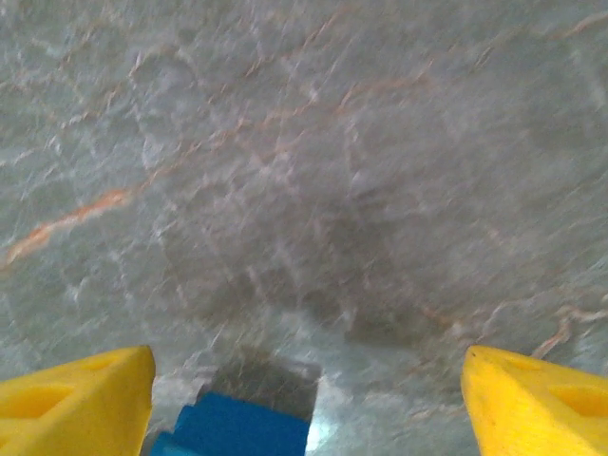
[request] Looking at this photo, what's the depth of point 127,196?
Options: 80 mm | 48 mm | 132 mm
[reply] 132 mm
[request] What is the true 3D distance from point 277,77 to point 14,256?
Options: 70 mm | 118 mm
[reply] 118 mm
[request] How far away from the viewer does the blue lego @ 237,427 sit?
Options: 77 mm | 115 mm
[reply] 115 mm
[request] So how far away from us is point 153,339 in this picture?
Options: 133 mm | 63 mm
[reply] 133 mm
